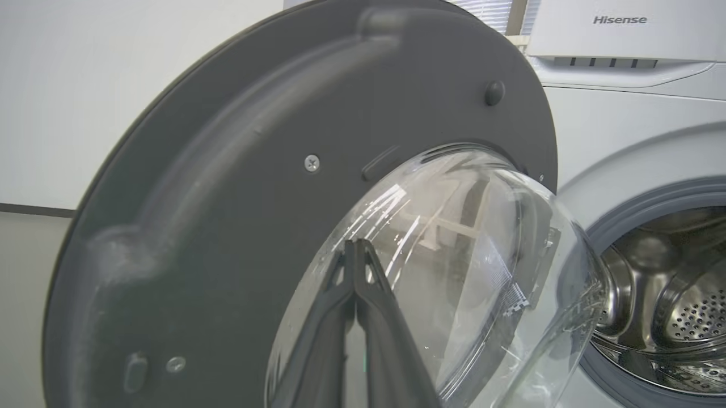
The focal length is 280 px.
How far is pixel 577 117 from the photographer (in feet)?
1.112

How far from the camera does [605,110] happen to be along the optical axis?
1.057 ft

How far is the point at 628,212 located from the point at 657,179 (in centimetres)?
4.8

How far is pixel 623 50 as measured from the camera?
0.312 m

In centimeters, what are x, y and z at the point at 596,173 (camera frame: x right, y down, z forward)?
(28.9, -3.2, 33.7)

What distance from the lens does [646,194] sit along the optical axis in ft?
1.032

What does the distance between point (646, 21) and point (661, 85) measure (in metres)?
0.078

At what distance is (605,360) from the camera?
365mm

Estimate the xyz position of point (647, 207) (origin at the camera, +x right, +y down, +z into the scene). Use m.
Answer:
(0.336, 0.009, 0.316)

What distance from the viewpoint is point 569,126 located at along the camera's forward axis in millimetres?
344

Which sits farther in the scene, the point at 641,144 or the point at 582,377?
the point at 582,377

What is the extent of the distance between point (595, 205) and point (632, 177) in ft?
0.162

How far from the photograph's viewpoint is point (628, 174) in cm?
32.0

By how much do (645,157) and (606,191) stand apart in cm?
5.4

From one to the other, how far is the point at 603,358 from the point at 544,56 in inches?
16.36

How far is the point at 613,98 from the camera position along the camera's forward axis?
31.8 centimetres

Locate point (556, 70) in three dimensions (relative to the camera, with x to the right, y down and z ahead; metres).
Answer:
(0.253, -0.168, 0.355)

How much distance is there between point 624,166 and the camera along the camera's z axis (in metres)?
0.320
